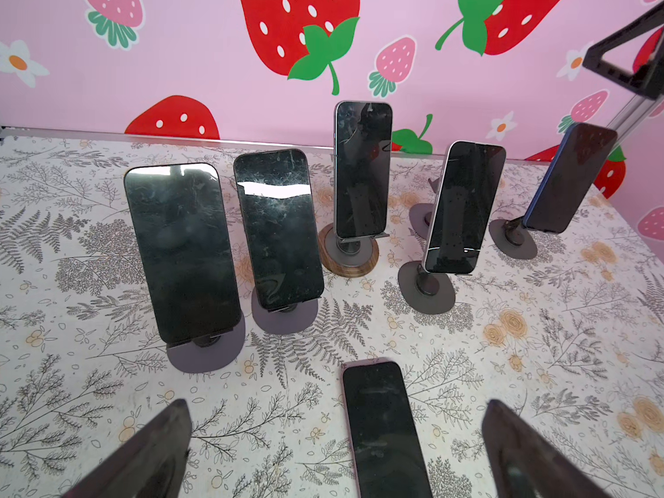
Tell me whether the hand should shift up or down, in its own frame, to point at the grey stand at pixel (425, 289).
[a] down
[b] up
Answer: a
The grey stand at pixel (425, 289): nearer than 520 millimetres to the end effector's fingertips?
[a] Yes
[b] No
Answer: a
